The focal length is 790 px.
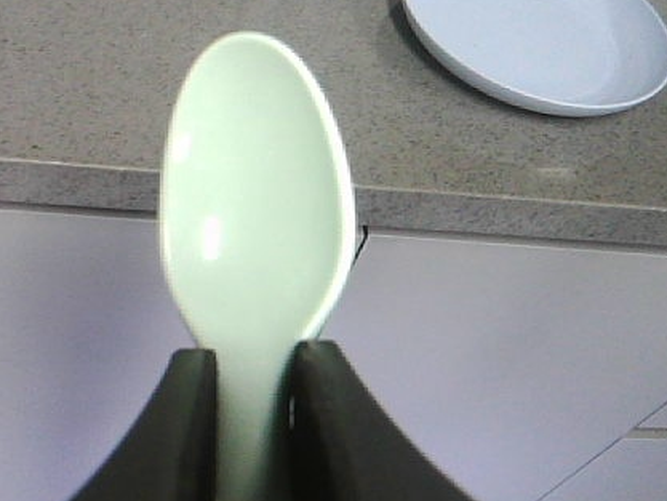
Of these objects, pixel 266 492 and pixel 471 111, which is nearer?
pixel 266 492

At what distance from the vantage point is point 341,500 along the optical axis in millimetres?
83

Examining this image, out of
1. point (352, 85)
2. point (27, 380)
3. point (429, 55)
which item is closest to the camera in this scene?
point (352, 85)

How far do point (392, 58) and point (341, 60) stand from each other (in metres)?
0.043

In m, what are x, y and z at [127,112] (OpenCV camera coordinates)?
(-0.136, -0.091, 0.508)

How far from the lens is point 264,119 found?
12.8cm

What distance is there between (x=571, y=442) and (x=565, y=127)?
1.517ft

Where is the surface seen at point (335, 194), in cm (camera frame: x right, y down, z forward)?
(0.0, -0.9, 12.5)

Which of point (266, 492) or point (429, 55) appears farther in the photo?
point (429, 55)

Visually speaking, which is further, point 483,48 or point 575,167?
point 483,48

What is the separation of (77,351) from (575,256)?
0.411 meters

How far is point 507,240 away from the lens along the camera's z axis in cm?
60.3

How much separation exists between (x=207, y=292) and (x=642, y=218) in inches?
20.58

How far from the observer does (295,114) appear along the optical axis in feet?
0.416

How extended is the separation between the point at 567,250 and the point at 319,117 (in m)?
0.525

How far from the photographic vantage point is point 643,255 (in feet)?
2.088

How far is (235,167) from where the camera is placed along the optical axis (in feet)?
0.420

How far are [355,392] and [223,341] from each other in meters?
0.029

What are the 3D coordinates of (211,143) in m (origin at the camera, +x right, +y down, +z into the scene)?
(-0.020, -0.018, 0.129)

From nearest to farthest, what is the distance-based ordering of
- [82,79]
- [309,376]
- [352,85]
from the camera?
[309,376] → [82,79] → [352,85]

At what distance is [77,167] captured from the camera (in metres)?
0.475

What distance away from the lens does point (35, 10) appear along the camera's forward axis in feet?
1.787

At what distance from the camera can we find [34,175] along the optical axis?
476 mm
